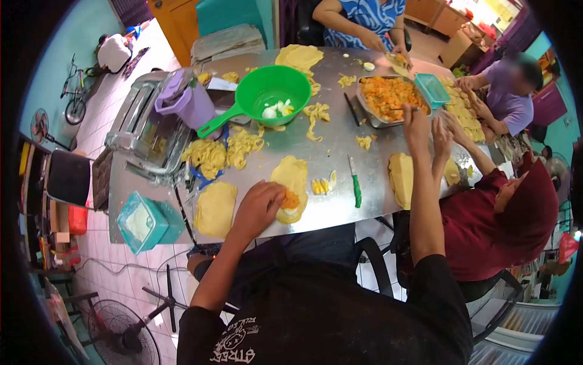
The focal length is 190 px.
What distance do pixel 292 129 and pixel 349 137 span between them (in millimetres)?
172

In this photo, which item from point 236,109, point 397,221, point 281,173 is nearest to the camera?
point 236,109

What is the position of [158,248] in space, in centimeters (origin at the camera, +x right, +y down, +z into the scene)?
(-101.8, 45.8, 100.9)

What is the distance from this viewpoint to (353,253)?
0.553 m

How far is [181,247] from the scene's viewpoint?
1065 mm

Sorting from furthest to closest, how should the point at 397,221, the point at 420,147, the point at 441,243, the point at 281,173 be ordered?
the point at 397,221, the point at 281,173, the point at 420,147, the point at 441,243

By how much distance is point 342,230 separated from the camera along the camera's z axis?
0.628 metres

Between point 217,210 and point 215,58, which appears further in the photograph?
point 215,58

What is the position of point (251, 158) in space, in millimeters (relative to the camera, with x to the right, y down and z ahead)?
(-132, -71, 499)

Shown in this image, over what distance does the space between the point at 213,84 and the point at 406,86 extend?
0.697 meters

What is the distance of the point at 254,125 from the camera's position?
0.521 metres

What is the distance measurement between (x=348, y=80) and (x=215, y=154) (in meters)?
0.508

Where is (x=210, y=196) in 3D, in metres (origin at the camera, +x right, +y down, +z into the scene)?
(-0.241, 0.032, 0.461)

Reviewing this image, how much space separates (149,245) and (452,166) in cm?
103.4

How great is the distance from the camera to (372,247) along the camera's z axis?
0.505 metres

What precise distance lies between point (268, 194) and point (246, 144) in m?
0.183

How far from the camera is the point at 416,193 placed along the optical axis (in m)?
0.354

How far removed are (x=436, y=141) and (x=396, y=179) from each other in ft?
0.614

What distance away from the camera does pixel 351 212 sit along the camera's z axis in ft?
1.585

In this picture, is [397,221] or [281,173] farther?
[397,221]

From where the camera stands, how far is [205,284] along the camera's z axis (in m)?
0.328

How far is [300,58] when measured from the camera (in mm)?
573
